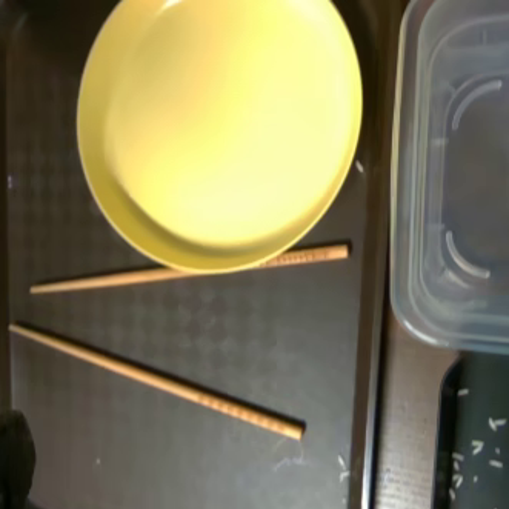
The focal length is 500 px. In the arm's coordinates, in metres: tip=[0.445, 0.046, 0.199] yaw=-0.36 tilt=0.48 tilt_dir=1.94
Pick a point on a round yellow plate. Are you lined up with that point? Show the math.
Round yellow plate: pixel (220, 93)
Where the gripper would land: (389, 310)
Gap right in the picture ≈ -0.105 m
Gap up in the picture ≈ 0.130 m
Picture right, in the arm's axes = (cos(yaw), sin(yaw)) = (cos(-0.36), sin(-0.36)) = (0.936, -0.352)
Picture up, in the arm's axes = (-sin(yaw), cos(yaw)) = (0.352, 0.936)
Move = gap right × picture right + gap up × picture up = -0.105 × (0.936, -0.352) + 0.130 × (0.352, 0.936) = (-0.053, 0.159) m
New position = tip + move = (0.445, 0.046) + (-0.053, 0.159) = (0.392, 0.205) m
Distance to move = √((-0.053)² + 0.159²) = 0.168 m
Lined up (within 0.02 m)? 0.168 ≥ 0.02, so no
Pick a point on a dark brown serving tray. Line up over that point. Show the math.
Dark brown serving tray: pixel (159, 471)
Where the gripper would land: (389, 310)
Gap right in the picture ≈ -0.158 m
Gap up in the picture ≈ -0.125 m
Picture right, in the arm's axes = (cos(yaw), sin(yaw)) = (cos(-0.36), sin(-0.36)) = (0.936, -0.352)
Picture up, in the arm's axes = (-sin(yaw), cos(yaw)) = (0.352, 0.936)
Move = gap right × picture right + gap up × picture up = -0.158 × (0.936, -0.352) + (-0.125) × (0.352, 0.936) = (-0.192, -0.061) m
New position = tip + move = (0.445, 0.046) + (-0.192, -0.061) = (0.253, -0.015) m
Distance to move = √((-0.192)² + (-0.061)²) = 0.201 m
Lined up to begin with (within 0.02 m)? 0.201 ≥ 0.02, so no
